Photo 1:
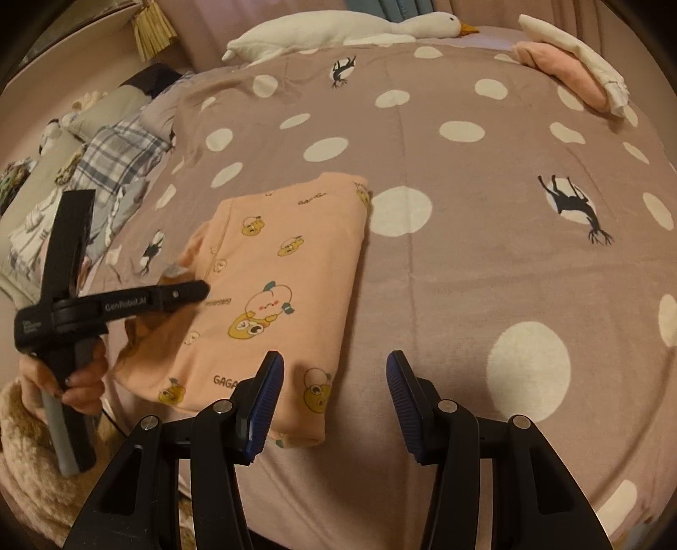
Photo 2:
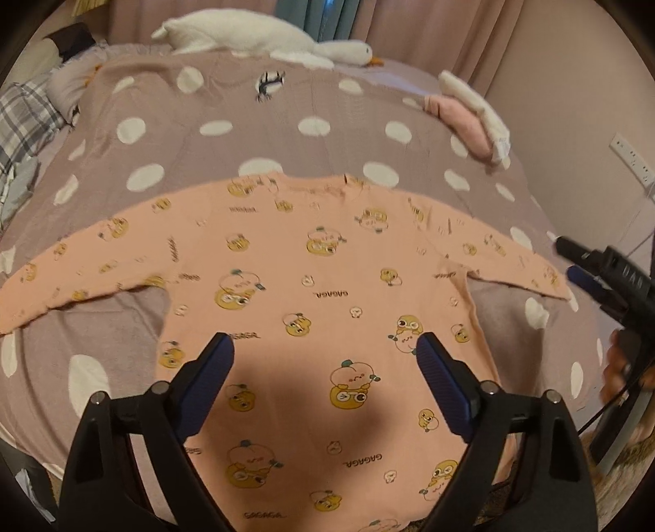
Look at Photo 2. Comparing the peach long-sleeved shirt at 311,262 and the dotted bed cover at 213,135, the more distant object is the dotted bed cover.
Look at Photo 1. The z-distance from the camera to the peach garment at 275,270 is 193 mm.
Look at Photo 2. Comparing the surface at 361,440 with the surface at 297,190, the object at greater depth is the surface at 297,190.
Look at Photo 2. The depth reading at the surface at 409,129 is 522 mm.
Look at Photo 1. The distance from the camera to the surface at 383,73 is 400 mm.
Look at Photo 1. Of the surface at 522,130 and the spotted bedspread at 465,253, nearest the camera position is the spotted bedspread at 465,253.
